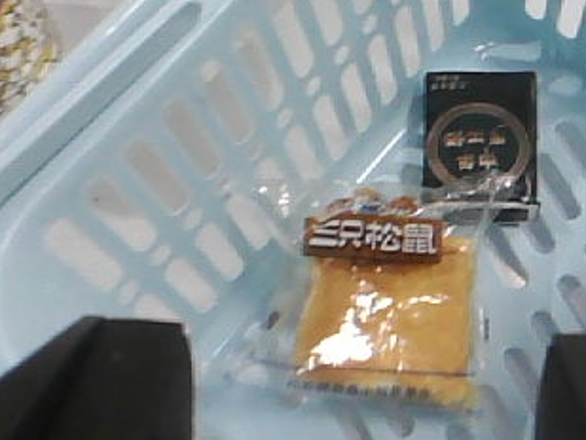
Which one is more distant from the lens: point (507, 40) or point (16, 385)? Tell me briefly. That's point (507, 40).
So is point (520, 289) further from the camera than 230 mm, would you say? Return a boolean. True
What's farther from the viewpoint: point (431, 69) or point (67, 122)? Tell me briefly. Point (431, 69), by depth.
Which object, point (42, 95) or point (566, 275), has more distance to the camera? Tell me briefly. Point (566, 275) is further away.
